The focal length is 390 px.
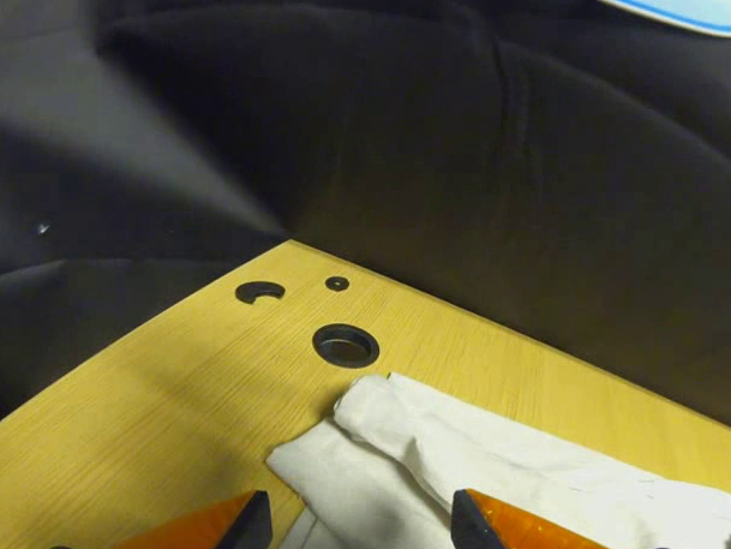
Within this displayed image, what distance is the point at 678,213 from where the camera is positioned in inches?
8.67

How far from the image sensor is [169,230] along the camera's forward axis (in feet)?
1.29

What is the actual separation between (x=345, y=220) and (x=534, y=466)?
0.29 metres

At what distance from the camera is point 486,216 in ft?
1.00

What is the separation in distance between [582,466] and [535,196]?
237 millimetres

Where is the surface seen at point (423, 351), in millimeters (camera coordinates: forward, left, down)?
(313, -49, 72)

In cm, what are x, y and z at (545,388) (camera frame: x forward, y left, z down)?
(30.5, -16.4, 11.2)

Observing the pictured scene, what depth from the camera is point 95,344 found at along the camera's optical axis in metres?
0.42

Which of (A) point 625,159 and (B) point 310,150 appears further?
(B) point 310,150

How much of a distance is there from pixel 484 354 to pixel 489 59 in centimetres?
27.7

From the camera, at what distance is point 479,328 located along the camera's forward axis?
36.6cm

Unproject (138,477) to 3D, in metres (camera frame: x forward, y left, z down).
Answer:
(0.145, 0.118, 0.113)

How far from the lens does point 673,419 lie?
29.6 centimetres

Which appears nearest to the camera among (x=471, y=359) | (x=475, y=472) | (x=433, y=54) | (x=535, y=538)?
(x=535, y=538)

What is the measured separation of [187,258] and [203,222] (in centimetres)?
5.5

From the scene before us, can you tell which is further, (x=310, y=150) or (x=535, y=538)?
(x=310, y=150)

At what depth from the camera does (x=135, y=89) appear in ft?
1.00

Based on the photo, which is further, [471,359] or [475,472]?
[471,359]

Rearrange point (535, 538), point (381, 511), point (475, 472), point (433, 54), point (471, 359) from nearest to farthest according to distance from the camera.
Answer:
1. point (535, 538)
2. point (381, 511)
3. point (475, 472)
4. point (433, 54)
5. point (471, 359)

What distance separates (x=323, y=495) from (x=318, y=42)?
0.35 meters

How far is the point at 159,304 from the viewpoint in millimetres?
431

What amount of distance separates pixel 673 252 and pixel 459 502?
277 mm

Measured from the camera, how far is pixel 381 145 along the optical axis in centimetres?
30.0
